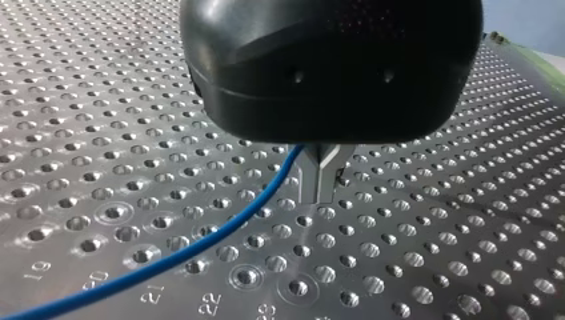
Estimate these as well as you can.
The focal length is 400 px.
Comparing how far the spot at (x=161, y=286) and the spot at (x=360, y=227) are from the camera, the nearer is the spot at (x=161, y=286).
The distance from the camera to the spot at (x=273, y=156) is 230 mm.
Between the spot at (x=71, y=287) and the spot at (x=300, y=234), the more distant from the lens is the spot at (x=300, y=234).
